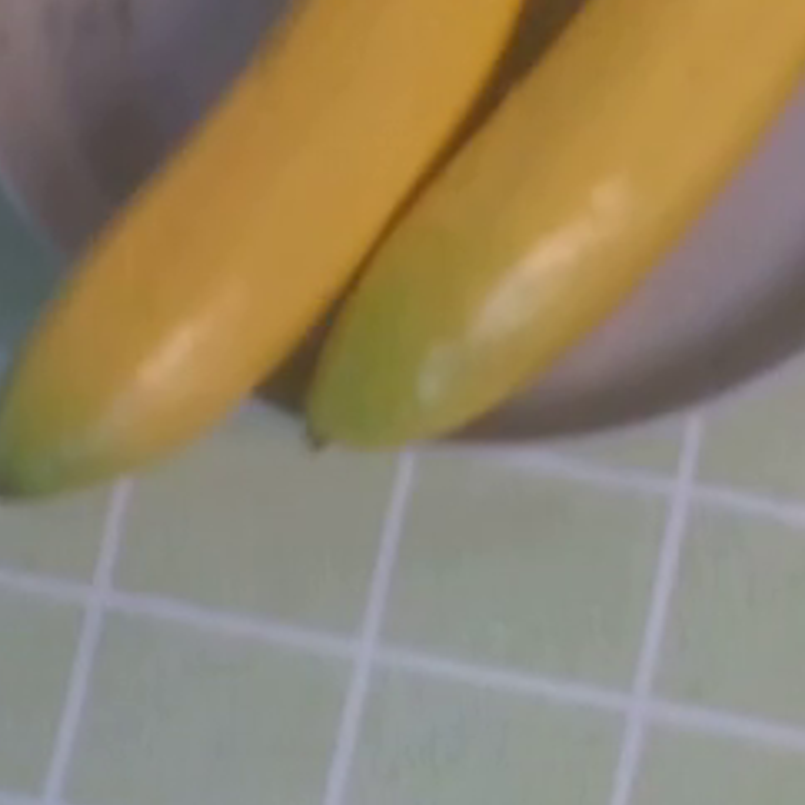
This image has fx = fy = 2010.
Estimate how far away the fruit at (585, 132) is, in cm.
31.1
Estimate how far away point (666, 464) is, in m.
0.35
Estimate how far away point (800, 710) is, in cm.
34.9
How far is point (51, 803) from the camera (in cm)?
35.2
